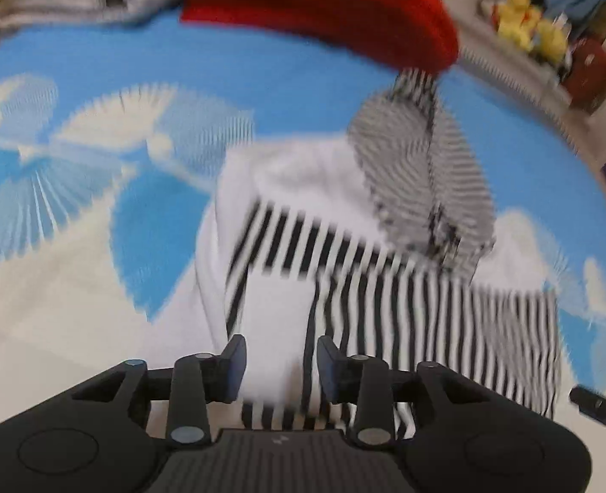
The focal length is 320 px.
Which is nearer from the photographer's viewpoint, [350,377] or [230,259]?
[350,377]

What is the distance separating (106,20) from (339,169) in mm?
577

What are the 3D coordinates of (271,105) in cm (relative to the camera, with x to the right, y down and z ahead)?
(-4.1, -19.4, 40.3)

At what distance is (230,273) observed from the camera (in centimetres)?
25.2

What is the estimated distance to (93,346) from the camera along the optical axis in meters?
0.201

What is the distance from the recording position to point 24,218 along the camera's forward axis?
9.01 inches

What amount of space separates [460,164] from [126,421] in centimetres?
47.3

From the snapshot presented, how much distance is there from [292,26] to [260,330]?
0.575m

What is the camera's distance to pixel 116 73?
0.370m

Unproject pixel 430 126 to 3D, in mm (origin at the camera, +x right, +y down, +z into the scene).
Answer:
(198, -187, 437)

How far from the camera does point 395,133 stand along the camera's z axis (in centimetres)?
40.4

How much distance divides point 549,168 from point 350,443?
894 mm

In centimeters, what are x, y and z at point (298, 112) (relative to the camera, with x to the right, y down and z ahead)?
(-0.5, -18.6, 41.1)

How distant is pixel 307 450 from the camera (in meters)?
0.053

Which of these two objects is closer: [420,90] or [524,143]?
[420,90]

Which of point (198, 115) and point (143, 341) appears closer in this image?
point (143, 341)

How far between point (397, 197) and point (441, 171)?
0.361ft

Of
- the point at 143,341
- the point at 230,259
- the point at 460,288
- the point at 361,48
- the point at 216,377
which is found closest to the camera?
the point at 216,377

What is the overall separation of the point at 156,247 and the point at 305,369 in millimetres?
164

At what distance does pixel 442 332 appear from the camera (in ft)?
0.946

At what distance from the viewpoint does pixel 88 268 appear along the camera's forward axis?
0.229m

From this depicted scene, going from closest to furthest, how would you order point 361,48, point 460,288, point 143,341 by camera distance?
point 143,341 → point 460,288 → point 361,48

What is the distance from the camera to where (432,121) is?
43.6 cm
